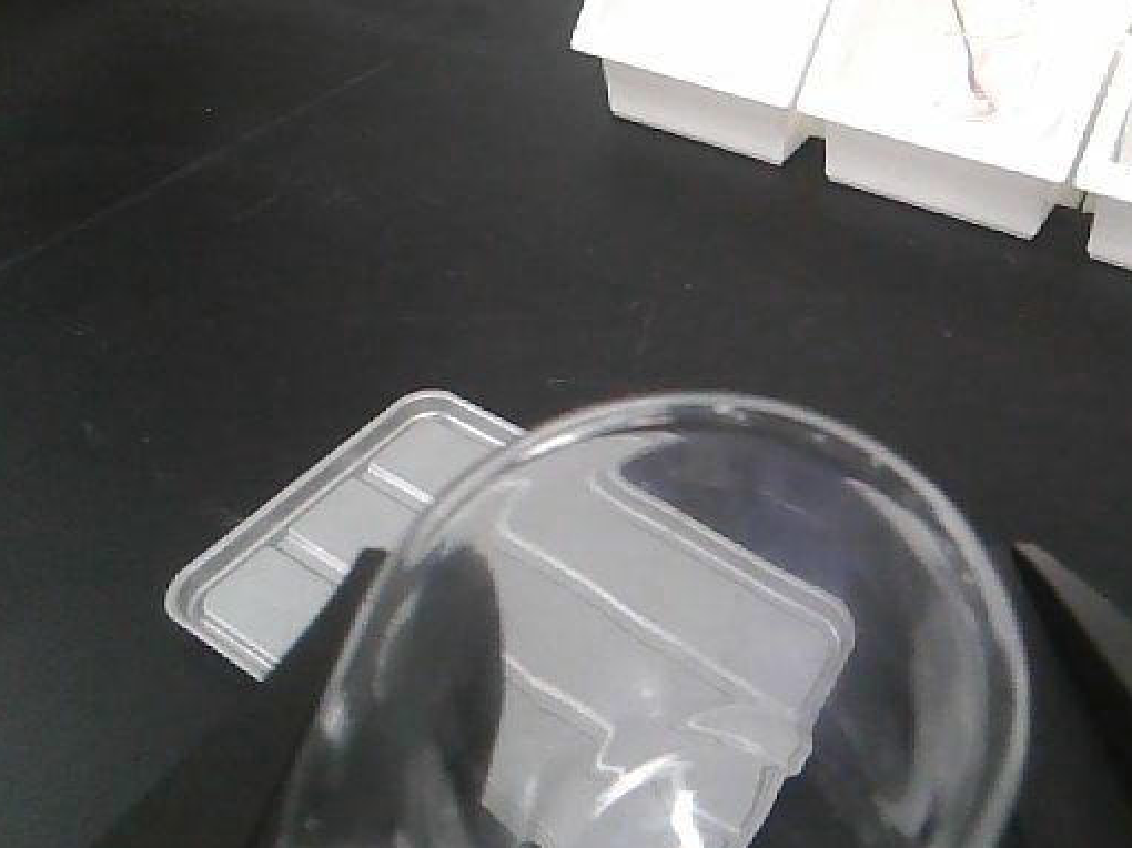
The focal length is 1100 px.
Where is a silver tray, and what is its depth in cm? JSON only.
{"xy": [302, 564], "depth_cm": 42.9}
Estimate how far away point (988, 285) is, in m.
0.578
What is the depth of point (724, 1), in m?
0.770
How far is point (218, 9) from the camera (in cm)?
86.1
